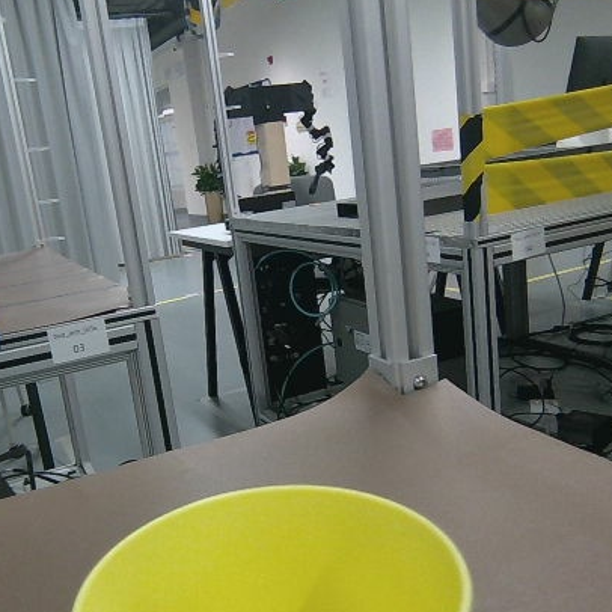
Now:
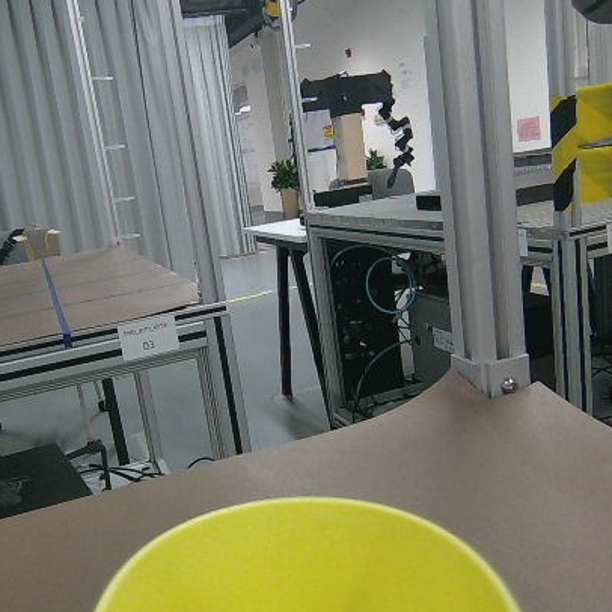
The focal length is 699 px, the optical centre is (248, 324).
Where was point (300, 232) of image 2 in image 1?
[226, 237]
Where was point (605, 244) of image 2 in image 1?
[510, 253]
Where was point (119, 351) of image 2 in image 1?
[49, 355]
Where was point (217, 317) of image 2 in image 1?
[147, 320]
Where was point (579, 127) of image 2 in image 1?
[485, 143]
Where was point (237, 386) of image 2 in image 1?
[166, 388]
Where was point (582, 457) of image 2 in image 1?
[481, 443]
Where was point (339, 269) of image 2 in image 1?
[264, 273]
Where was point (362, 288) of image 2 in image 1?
[286, 292]
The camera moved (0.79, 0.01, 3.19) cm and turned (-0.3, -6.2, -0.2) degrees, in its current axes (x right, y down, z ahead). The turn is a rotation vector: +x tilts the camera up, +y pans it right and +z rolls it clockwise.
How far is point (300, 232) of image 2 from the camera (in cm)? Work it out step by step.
In image 1: (226, 237)
Lens distortion: small
With the camera's turn undone = (226, 237) rotated by (0.3, 6.2, 0.2) degrees = (302, 233)
Disparity in x = 302 - 300 = 2 px, too small to triangulate
Depth by eye ≈ 243.8 cm
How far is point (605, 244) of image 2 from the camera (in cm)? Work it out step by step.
In image 1: (510, 253)
Lens distortion: small
With the camera's turn undone = (510, 253) rotated by (0.3, 6.2, 0.2) degrees = (601, 247)
Disparity in x = 601 - 605 = -4 px, too small to triangulate
Depth by eye ≈ 120.4 cm
